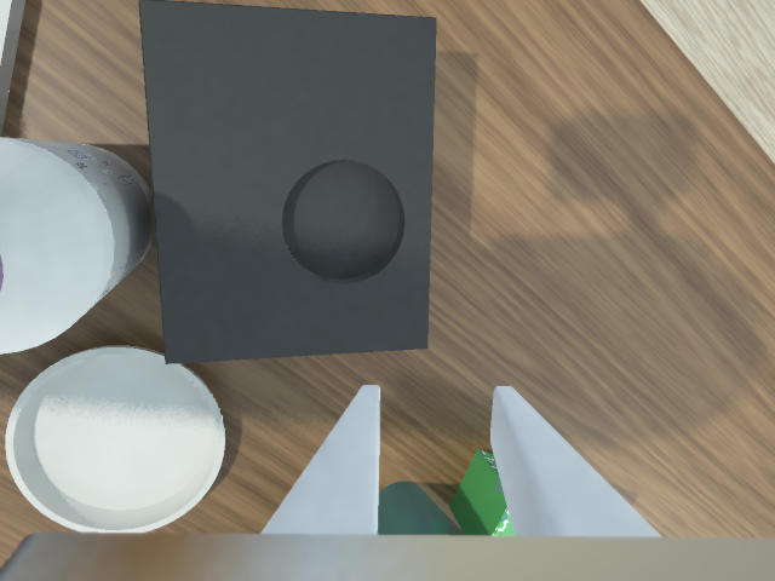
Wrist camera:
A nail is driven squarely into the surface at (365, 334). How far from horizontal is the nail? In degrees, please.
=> Around 90 degrees
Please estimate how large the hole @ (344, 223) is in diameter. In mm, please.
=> Around 43 mm
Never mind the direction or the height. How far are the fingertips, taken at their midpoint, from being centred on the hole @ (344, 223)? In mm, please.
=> Around 28 mm
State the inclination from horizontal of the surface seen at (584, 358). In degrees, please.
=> Around 0 degrees
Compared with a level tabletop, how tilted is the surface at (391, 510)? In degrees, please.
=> Around 90 degrees
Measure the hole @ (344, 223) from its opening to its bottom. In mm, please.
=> Around 8 mm
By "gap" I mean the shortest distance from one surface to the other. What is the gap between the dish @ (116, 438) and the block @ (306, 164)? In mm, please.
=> Around 17 mm
